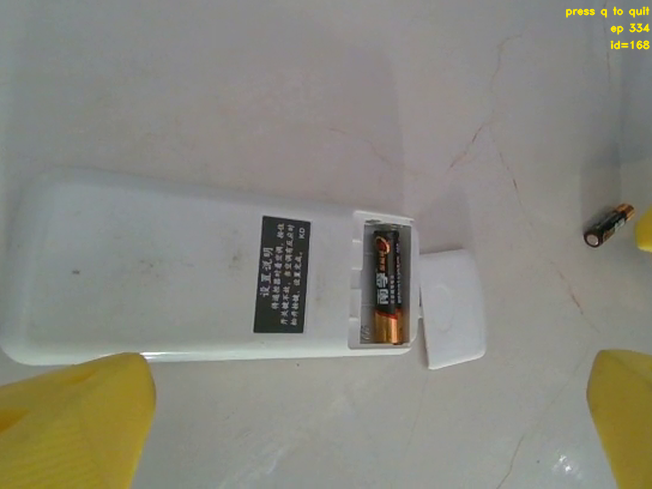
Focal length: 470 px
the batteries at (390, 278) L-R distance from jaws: 0.8 centimeters right.
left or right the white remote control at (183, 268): Left.
